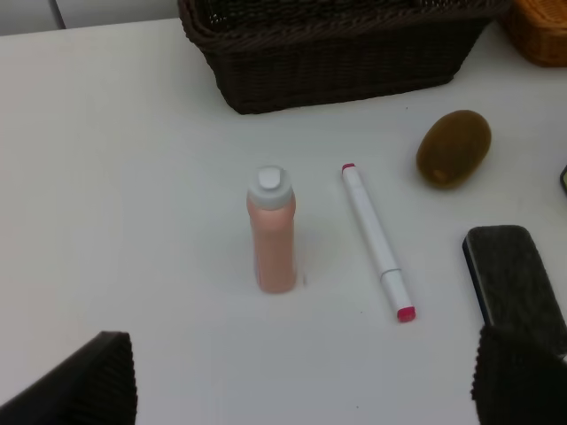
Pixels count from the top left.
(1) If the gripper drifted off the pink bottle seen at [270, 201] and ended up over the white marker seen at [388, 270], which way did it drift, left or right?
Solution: right
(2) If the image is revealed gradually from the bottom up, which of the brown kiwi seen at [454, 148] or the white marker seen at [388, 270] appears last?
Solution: the brown kiwi
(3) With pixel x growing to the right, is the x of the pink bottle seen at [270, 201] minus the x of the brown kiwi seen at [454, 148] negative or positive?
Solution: negative
